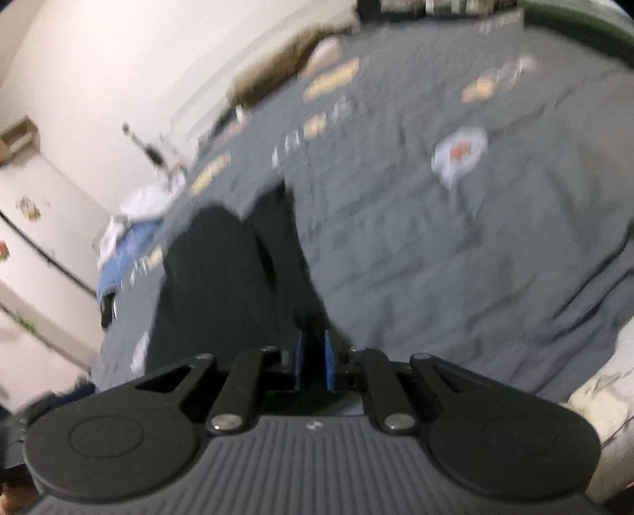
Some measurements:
### Distance, the spot at (224, 80) to the spot at (209, 37) (feet)? Tell me briefly.
Roughly 1.1 feet.

### From where the camera stands, is the spot at (209, 37) or the spot at (109, 105) closer? Answer in a sentence.
Pretty sure it's the spot at (209, 37).

### What's the straight distance from the spot at (128, 130) over to the spot at (172, 54) (feet)? Tell me briefly.
Roughly 2.3 feet in a straight line.

### Report the depth value at the spot at (155, 61). I need it in feet. Tell me briefly.
Depth: 4.8 feet.

### Estimate the distance between the camera and the spot at (172, 54). I need it in feet. Tell me briefly.
Estimated at 4.8 feet.

